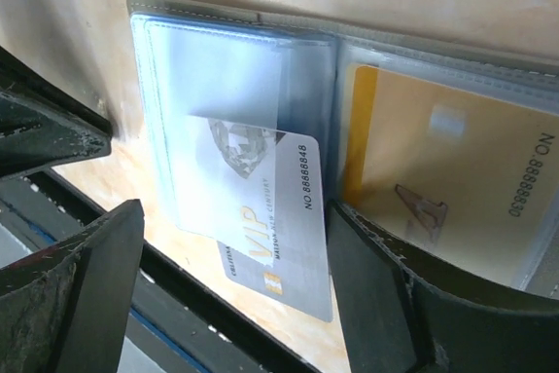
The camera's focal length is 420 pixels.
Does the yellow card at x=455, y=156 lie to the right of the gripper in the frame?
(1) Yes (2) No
(1)
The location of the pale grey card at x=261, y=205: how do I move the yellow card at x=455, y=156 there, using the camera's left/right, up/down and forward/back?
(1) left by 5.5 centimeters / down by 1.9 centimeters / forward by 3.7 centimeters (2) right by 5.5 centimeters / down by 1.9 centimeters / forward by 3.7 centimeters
(1)
